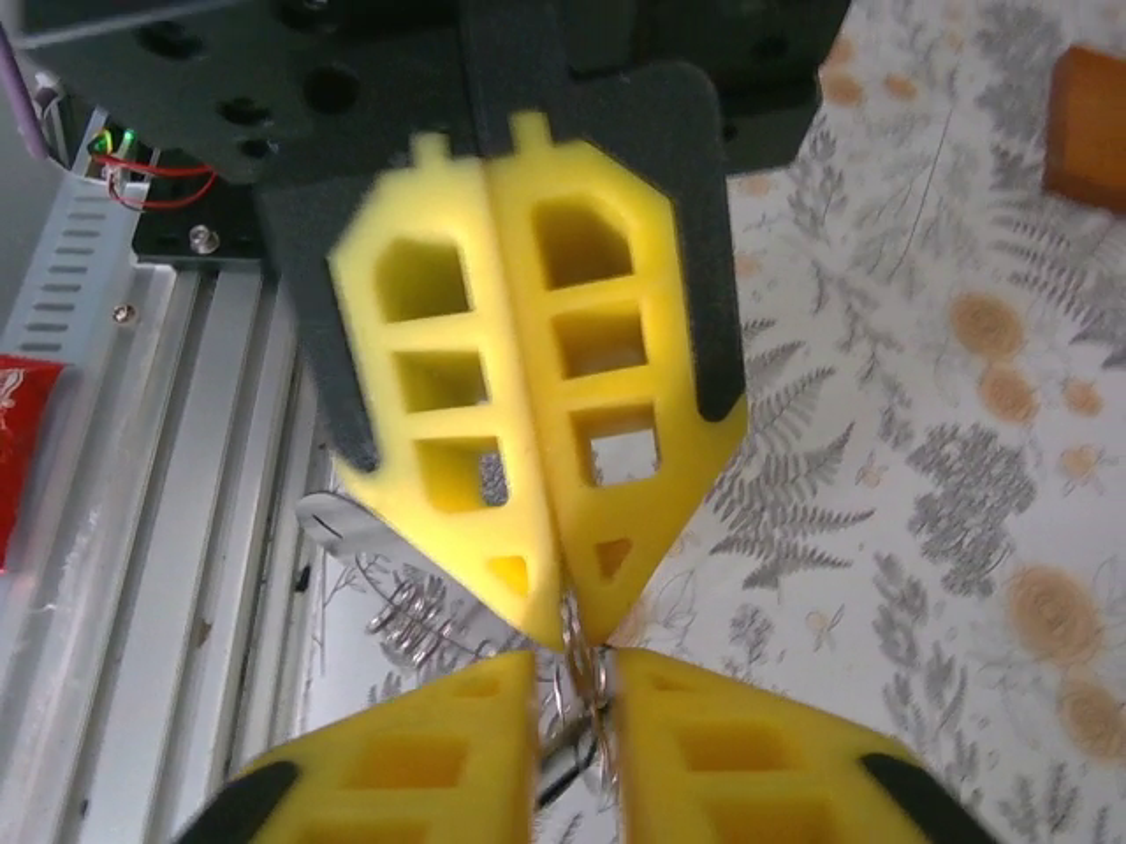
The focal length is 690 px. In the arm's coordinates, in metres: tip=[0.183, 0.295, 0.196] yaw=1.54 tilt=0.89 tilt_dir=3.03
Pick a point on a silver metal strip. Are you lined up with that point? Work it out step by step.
Silver metal strip: at (143, 702)
Where the gripper would land if it went straight down: (576, 683)
Gap right in the picture: about -0.142 m
Gap up in the picture: about 0.009 m (as if seen from straight overhead; perspective puts the point's pixel below the landing spot)
Picture right, in the arm's axes = (cos(yaw), sin(yaw)) = (cos(1.54), sin(1.54)) = (0.031, 1.000)
Picture up, in the arm's axes = (-sin(yaw), cos(yaw)) = (-1.000, 0.031)
Move = gap right * picture right + gap up * picture up = -0.142 * (0.031, 1.000) + 0.009 * (-1.000, 0.031) = (-0.013, -0.142) m
New position = tip + move = (0.183, 0.295) + (-0.013, -0.142) = (0.170, 0.153) m
Length of the move = sqrt((-0.013)^2 + (-0.142)^2) = 0.143 m
Lined up (within 0.02 m)? 0.143 >= 0.02, so no
